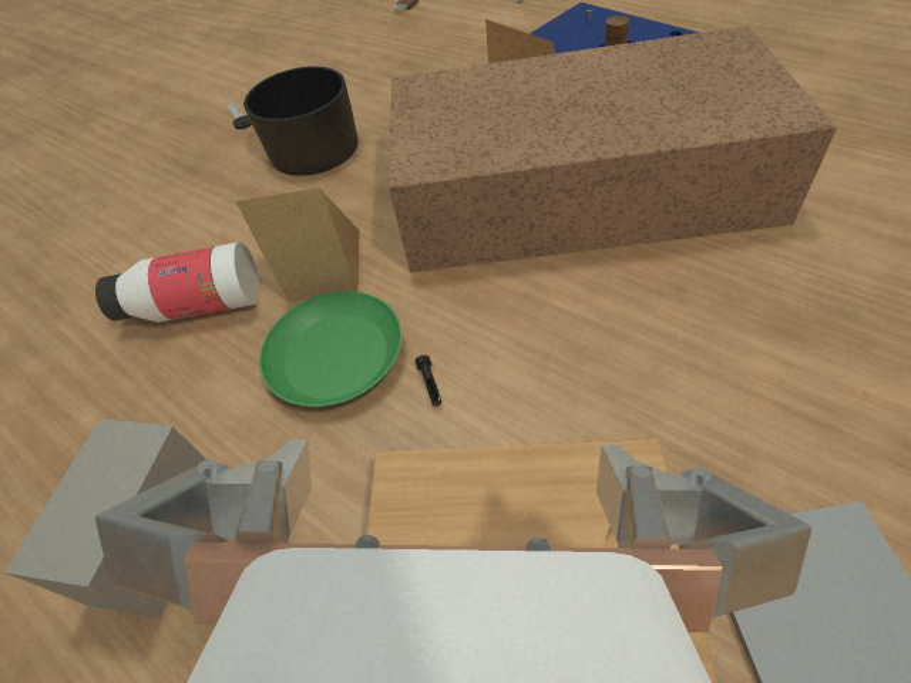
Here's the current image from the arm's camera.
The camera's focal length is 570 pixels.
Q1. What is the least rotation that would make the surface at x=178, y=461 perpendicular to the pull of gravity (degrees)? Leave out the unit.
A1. 90

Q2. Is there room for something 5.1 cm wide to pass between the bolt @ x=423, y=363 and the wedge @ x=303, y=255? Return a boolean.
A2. true

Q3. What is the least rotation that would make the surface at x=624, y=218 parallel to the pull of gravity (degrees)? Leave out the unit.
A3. 0

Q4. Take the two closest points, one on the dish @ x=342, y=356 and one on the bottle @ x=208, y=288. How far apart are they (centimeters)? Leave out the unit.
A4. 2.8

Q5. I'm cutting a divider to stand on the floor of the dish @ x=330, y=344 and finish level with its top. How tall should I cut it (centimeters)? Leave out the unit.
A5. 1.1

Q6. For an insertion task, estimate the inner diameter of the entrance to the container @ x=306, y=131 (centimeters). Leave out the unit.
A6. 7.9

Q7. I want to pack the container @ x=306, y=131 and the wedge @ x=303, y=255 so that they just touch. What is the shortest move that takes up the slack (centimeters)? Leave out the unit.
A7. 8.1

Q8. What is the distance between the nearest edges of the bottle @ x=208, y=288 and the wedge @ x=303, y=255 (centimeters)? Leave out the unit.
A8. 2.1

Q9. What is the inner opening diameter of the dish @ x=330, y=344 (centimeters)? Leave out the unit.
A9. 8.5

